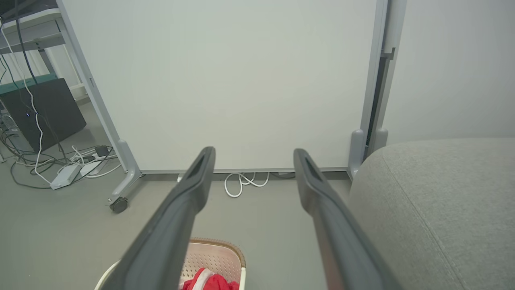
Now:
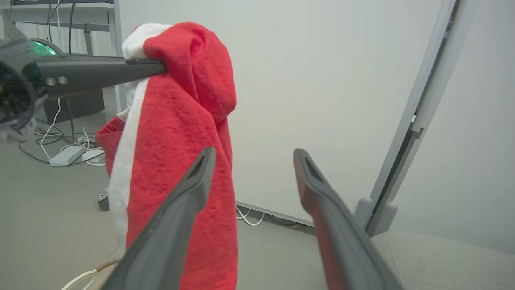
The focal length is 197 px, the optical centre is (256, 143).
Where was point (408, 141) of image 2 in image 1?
[383, 66]
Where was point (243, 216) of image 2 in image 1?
[249, 181]
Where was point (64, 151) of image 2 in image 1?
[61, 173]
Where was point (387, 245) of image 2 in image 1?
[380, 158]
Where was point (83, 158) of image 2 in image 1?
[82, 173]
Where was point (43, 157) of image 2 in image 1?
[42, 184]
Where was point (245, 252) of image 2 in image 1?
[259, 210]
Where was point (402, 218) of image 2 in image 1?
[394, 140]
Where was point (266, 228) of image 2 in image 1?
[273, 186]
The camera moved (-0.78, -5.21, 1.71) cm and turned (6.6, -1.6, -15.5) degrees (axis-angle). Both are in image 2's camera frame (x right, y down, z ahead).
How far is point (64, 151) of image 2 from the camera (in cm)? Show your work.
Same point in image 1: (61, 173)
Lens distortion: too large to triangulate
Depth ≈ 109.3 cm
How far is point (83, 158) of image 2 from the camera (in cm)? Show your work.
Same point in image 1: (82, 173)
Lens distortion: too large to triangulate
Depth ≈ 108.4 cm
